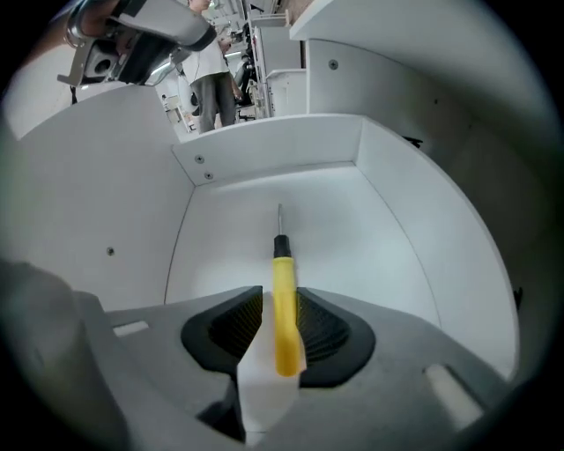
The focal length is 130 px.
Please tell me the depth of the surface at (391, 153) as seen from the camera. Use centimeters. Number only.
12.3
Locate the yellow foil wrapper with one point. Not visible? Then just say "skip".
skip
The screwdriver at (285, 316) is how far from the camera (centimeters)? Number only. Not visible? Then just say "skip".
10.5
